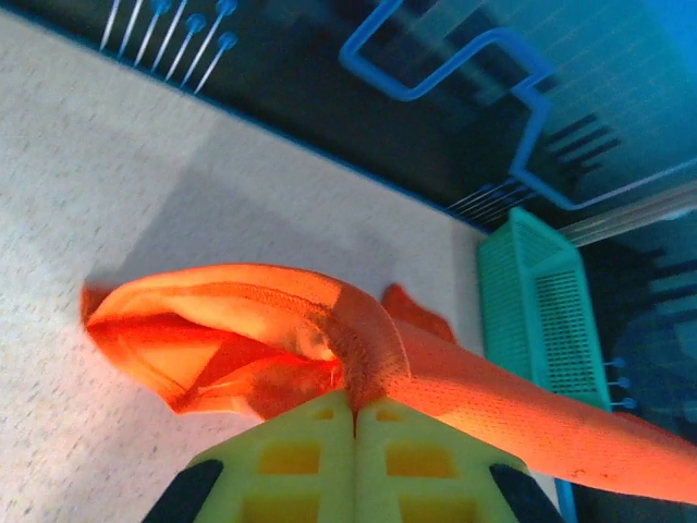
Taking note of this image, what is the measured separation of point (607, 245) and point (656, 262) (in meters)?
0.096

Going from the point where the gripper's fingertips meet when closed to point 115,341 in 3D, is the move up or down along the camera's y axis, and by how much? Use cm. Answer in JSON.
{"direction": "down", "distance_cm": 3.6}

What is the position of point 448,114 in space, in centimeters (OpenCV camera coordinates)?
(14.1, -20.7, 59.9)

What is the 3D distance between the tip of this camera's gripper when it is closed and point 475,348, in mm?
693

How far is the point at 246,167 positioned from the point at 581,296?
704 mm

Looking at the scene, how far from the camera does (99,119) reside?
44.5 cm

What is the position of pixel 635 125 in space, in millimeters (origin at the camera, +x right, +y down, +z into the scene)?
(426, -200, 622)

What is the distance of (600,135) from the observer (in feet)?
2.107

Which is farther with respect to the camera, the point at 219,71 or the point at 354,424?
the point at 219,71

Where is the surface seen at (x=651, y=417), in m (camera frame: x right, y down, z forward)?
(0.529, 0.274, 0.731)

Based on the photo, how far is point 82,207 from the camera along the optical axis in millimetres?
408

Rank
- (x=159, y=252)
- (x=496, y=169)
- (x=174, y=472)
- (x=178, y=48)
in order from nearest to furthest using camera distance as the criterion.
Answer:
(x=174, y=472) → (x=159, y=252) → (x=178, y=48) → (x=496, y=169)

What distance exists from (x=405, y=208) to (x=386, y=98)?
0.217 metres

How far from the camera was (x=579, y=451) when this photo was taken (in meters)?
0.152

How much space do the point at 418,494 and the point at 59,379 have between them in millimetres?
396

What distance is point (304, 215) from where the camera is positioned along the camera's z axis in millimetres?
586

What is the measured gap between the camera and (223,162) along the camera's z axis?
0.528 metres

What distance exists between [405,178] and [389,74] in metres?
0.229

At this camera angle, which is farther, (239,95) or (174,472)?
(239,95)

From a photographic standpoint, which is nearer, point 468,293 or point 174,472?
point 174,472

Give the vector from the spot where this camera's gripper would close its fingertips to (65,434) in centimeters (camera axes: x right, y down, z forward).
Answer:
(-23.4, 10.9, 25.3)

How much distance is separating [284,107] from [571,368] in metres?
0.711

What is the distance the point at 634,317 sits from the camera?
2.602 feet

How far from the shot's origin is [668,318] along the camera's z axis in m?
0.749

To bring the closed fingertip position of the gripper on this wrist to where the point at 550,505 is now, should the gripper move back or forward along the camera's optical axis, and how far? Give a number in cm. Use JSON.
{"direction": "back", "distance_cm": 3.9}

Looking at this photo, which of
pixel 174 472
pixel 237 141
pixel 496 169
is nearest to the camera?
pixel 174 472

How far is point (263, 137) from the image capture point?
1.905ft
